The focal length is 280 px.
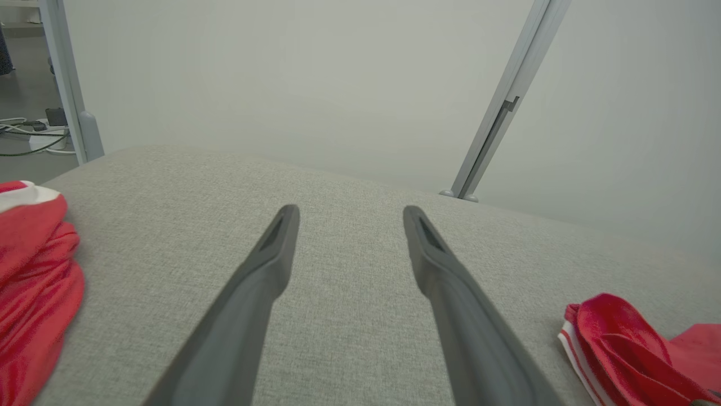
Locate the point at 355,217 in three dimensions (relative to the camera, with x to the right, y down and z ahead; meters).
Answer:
(-0.005, 0.027, 0.320)

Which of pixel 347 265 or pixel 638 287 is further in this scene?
pixel 638 287

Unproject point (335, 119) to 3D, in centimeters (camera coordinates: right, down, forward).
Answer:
(-5.6, -18.0, 67.1)

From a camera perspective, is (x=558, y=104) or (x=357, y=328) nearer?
(x=357, y=328)

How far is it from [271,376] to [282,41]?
0.626 meters

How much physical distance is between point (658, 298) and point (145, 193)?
586 millimetres

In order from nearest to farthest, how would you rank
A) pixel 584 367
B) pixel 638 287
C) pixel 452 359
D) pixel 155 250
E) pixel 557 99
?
pixel 452 359 < pixel 584 367 < pixel 155 250 < pixel 638 287 < pixel 557 99

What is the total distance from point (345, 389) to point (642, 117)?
864 mm

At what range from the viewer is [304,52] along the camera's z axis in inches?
23.69

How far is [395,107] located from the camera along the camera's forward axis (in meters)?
0.648

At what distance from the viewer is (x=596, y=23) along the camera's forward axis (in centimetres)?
53.9

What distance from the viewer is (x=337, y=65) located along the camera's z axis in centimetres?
61.1

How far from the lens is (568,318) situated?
0.701 feet

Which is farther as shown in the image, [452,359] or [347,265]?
[347,265]

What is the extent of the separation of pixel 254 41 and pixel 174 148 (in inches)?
12.63

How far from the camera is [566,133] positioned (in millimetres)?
654

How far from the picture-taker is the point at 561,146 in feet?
2.193

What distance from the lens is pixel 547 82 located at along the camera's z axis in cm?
60.2

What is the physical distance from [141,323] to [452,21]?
668 mm

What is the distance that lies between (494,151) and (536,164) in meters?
0.118

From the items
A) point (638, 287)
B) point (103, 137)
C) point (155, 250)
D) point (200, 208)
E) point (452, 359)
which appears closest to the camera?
point (452, 359)

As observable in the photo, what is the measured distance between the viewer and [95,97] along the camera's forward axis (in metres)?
0.683

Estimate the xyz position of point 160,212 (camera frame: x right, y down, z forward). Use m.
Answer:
(-0.192, 0.018, 0.264)
